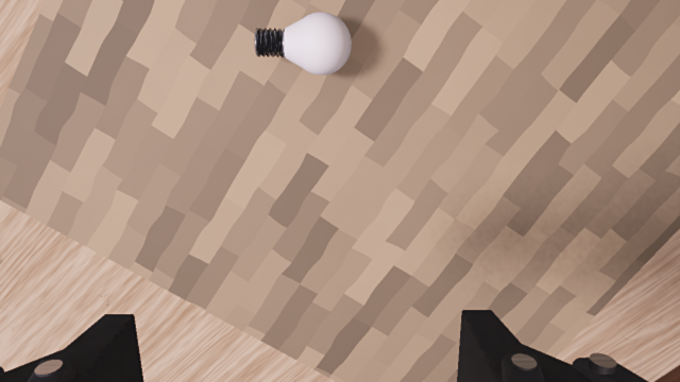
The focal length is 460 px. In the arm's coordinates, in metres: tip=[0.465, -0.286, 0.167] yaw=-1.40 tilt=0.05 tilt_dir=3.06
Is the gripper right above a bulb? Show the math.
Bulb: pixel (308, 42)
Going straight down, the gripper lands at: (323, 180)
Offset right in the picture ≈ -0.004 m
Offset up in the picture ≈ 0.074 m
Picture right, in the arm's axes = (cos(yaw), sin(yaw)) = (cos(-1.40), sin(-1.40)) = (0.170, -0.985)
Picture up, in the arm's axes = (-sin(yaw), cos(yaw)) = (0.985, 0.170)
Move = offset right × picture right + offset up × picture up = -0.004 × (0.170, -0.985) + 0.074 × (0.985, 0.170) = (0.072, 0.017) m
Target = tip + move = (0.465, -0.286) + (0.072, 0.017) = (0.537, -0.269) m
Length of the move = √(0.072² + 0.017²) = 0.074 m
Lined up (within 0.02 m)? 0.074 ≥ 0.02, so no
